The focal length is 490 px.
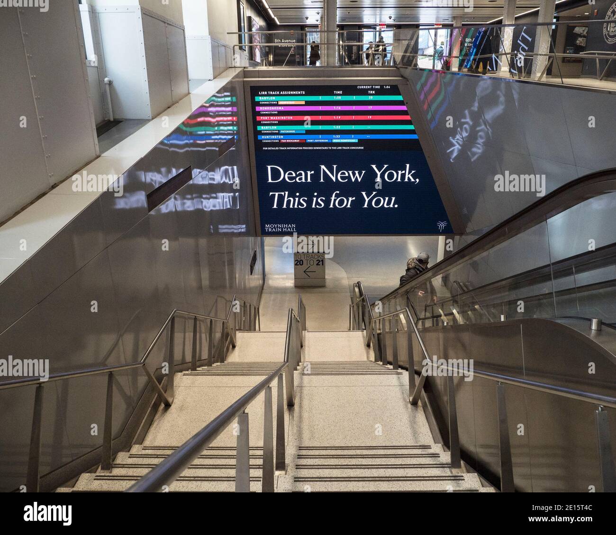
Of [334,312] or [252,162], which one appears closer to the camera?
[252,162]

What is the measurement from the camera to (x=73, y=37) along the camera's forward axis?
3838mm

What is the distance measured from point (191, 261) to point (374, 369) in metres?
2.56

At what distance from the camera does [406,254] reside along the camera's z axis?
17000mm

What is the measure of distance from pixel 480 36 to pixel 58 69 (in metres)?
6.54

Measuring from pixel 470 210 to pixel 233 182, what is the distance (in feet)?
14.0

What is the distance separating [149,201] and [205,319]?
2505mm

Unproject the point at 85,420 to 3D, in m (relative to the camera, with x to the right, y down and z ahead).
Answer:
(-1.39, 0.95, 3.04)

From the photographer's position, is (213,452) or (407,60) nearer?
(213,452)

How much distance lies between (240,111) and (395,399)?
23.8 ft

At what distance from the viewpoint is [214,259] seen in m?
7.44

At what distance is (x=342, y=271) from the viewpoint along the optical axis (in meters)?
15.7

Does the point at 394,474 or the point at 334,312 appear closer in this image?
the point at 394,474

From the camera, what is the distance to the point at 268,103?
9758 mm

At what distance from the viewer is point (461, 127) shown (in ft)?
27.0

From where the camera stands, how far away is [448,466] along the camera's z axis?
8.89 ft

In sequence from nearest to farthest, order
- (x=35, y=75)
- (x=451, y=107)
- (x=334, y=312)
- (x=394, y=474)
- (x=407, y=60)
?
1. (x=394, y=474)
2. (x=35, y=75)
3. (x=451, y=107)
4. (x=407, y=60)
5. (x=334, y=312)

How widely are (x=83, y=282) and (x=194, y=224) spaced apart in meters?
3.16

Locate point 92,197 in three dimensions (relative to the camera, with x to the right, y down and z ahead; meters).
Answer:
(-1.42, -0.46, 3.20)

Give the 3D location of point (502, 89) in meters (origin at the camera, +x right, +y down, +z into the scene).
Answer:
(2.70, -2.48, 6.78)

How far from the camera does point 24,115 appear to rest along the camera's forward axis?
313 centimetres

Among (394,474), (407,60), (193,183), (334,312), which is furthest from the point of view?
(334,312)

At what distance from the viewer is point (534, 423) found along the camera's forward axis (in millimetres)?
2326
